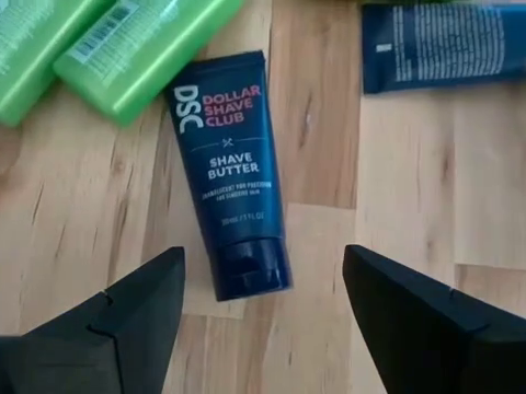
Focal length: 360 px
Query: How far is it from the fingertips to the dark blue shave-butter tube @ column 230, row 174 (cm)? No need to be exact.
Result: About 4 centimeters.
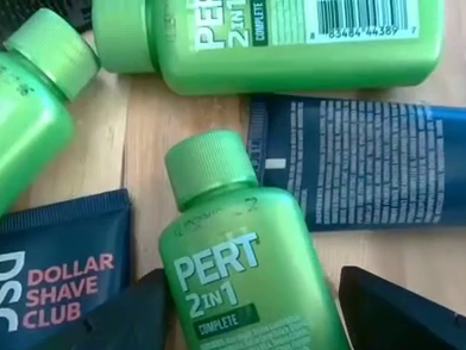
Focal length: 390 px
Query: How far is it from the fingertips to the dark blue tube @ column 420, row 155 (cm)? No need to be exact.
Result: About 5 centimeters.
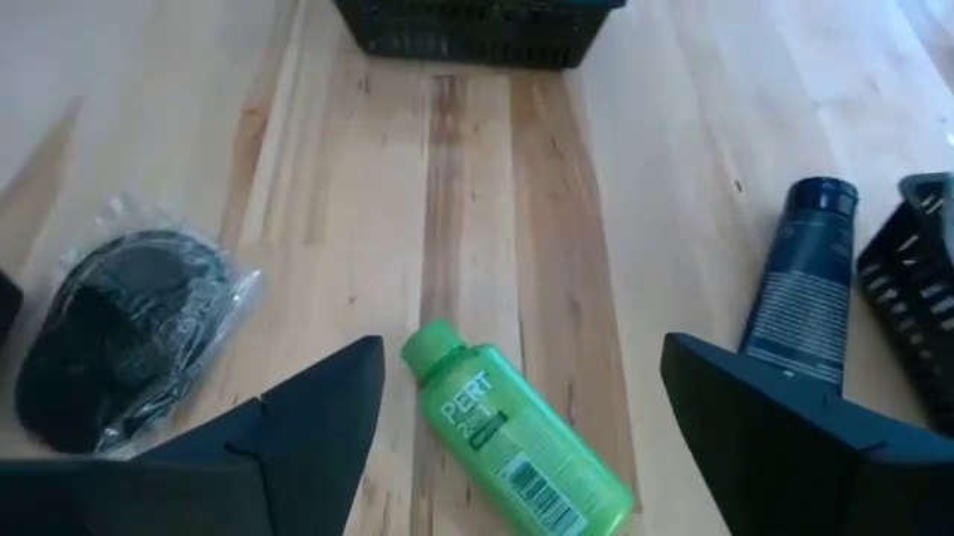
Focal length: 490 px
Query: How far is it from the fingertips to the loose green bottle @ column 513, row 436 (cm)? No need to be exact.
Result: About 7 centimeters.
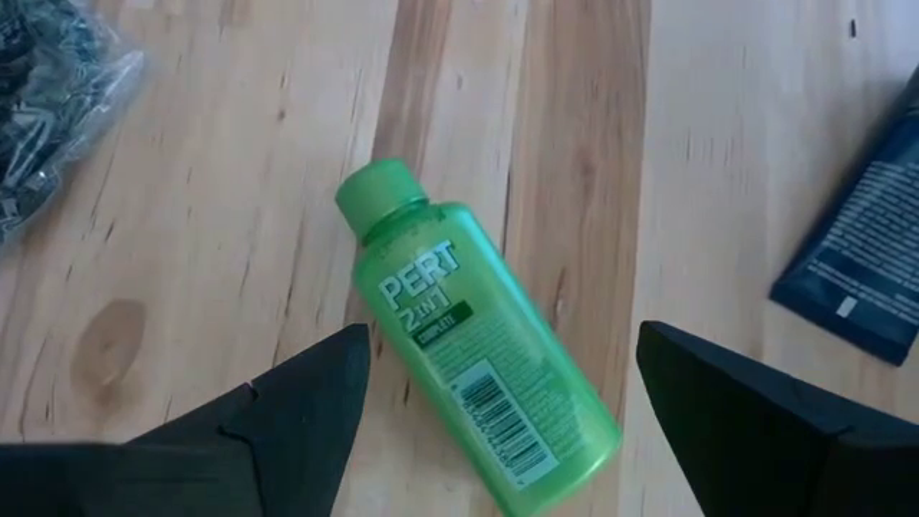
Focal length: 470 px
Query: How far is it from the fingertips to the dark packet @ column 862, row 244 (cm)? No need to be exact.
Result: About 12 centimeters.
